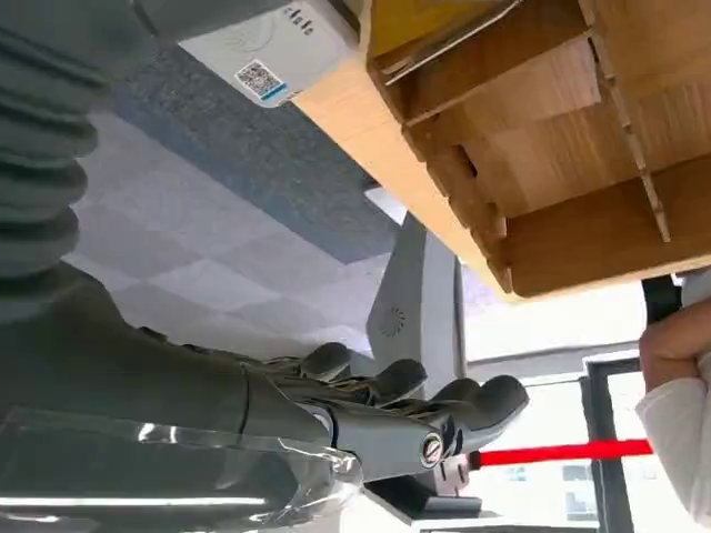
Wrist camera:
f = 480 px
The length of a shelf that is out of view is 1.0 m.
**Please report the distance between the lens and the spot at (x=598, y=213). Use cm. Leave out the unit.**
28.6

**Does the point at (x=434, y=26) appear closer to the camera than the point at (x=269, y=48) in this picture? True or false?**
true

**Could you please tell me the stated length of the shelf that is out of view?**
1.0 m

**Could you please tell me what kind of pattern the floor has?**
Grey checkered tiles

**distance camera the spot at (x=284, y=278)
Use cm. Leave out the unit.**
236.4

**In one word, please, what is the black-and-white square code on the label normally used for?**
Scanning

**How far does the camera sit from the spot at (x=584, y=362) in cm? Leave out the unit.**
302.2

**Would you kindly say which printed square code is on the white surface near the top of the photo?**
A QR code

